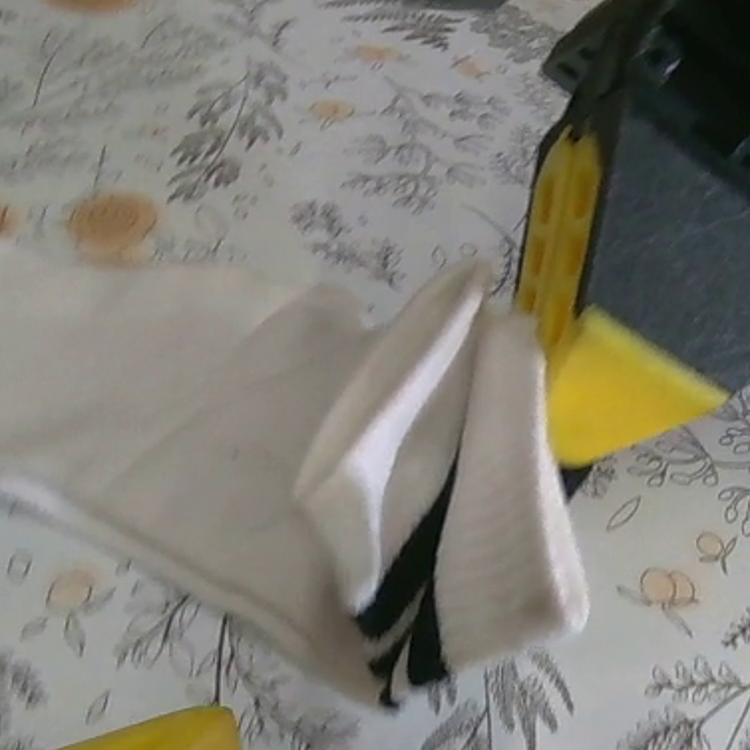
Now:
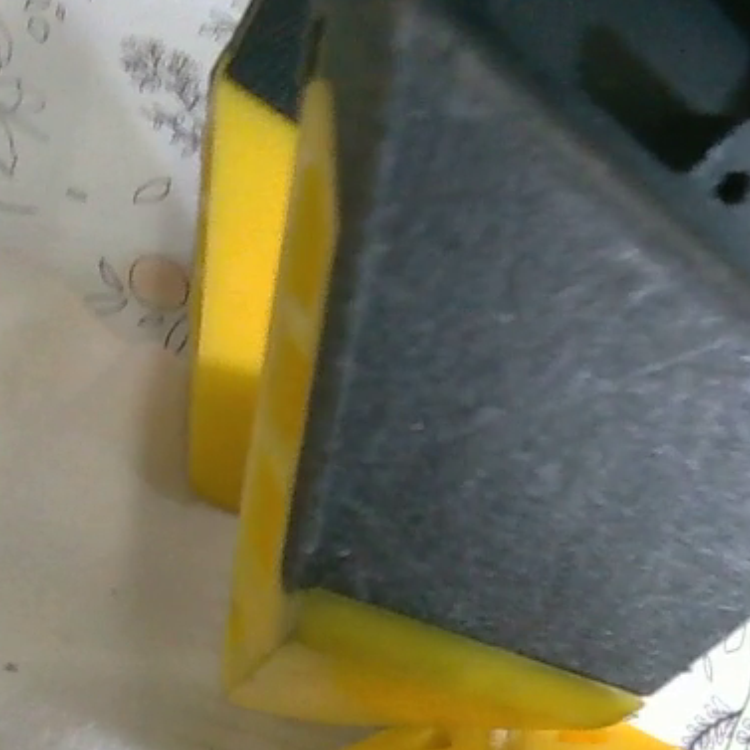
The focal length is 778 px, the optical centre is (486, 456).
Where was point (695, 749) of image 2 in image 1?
out of view
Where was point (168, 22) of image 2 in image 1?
[319, 186]
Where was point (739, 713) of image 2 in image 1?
out of view
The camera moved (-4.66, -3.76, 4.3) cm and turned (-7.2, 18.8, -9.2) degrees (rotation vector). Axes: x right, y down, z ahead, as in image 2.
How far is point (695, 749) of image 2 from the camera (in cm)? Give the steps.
Same point in image 1: out of view, so can't triangulate
Estimated depth: about 15.5 cm
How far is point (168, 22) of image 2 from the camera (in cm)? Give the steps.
Same point in image 1: (319, 186)
Lens distortion: small
With the camera's turn undone = (319, 186) rotated by (7.2, -18.8, 9.2) degrees = (67, -27)
Shift in x = 67 - 168 = -101 px
Pixels from centre = 67 - 486 = -419 px
Depth = (focal length * move right - pixels from centre * move ahead) / shift = (778 * (-4.66) - (-419) * 4.3) / (-101) = (-3625.48 - (-1801.7)) / (-101) = -1823.78 / (-101) = 18.1 cm
